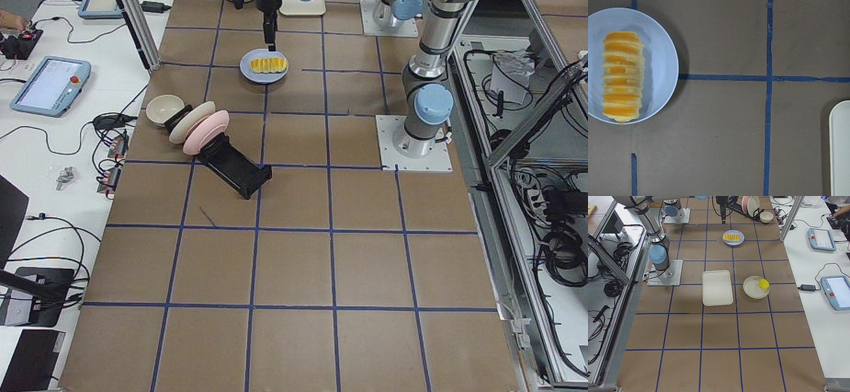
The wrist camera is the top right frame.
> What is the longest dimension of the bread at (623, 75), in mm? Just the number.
153
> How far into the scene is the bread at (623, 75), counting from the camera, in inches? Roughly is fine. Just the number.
18
